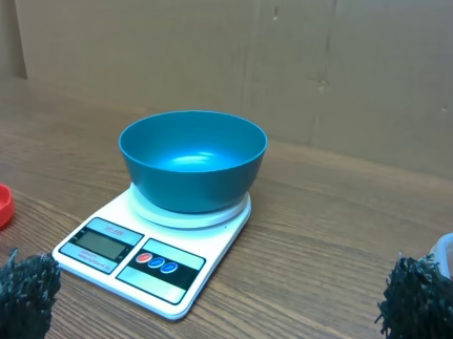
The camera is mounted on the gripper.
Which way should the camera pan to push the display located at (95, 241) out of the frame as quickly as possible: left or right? right
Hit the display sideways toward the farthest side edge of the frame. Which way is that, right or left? right
